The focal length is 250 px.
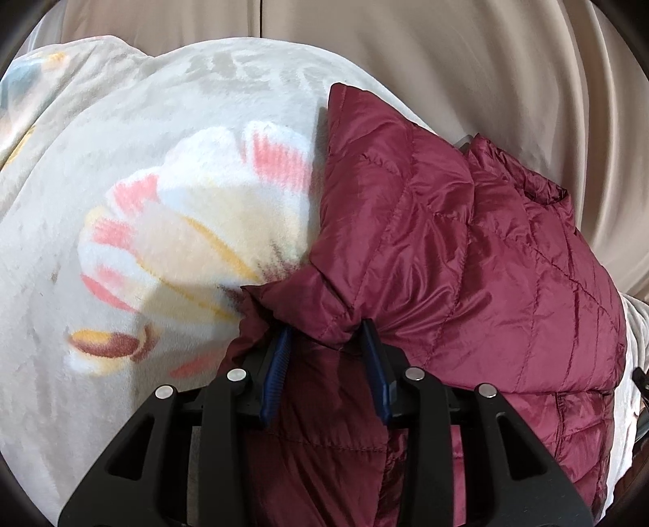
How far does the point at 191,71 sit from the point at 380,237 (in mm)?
240

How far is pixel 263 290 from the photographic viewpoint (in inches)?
4.30

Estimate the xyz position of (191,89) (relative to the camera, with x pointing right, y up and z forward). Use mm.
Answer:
(-117, 158, 161)

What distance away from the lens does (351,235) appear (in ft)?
0.366

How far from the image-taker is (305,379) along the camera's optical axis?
102 mm

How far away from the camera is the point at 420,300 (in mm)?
113

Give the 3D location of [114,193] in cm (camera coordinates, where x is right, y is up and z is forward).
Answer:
(-14.3, 5.0, 12.4)

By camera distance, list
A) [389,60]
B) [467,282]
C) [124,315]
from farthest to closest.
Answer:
1. [389,60]
2. [467,282]
3. [124,315]

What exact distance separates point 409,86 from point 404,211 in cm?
20.9

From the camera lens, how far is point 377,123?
0.143 meters

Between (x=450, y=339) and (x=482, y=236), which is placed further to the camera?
(x=482, y=236)

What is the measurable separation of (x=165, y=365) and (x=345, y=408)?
8.3 centimetres

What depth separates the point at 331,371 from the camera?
104 mm

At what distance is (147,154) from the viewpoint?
0.141 metres

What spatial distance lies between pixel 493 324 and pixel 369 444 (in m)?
0.090

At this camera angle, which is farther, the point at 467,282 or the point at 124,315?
the point at 467,282

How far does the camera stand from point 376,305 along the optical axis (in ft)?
0.362
